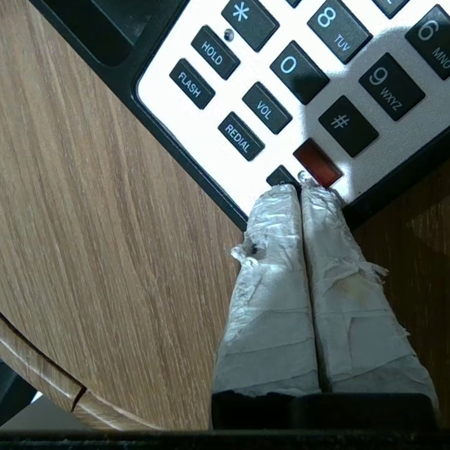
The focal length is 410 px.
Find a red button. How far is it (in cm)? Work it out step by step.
Position in the image: (318, 163)
Edges: (301, 145), (335, 182)
Span in the image = √((335 - 301)² + (182 - 145)²) = 50 px
Real span ≈ 1.5 cm
Depth = focal length · real span / span in the image = 410 · 1.5 / 50 = 12.3 cm
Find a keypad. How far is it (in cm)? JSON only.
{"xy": [337, 69], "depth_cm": 10.8}
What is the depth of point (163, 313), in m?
0.198
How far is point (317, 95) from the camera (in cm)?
11.3
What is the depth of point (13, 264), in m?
0.215
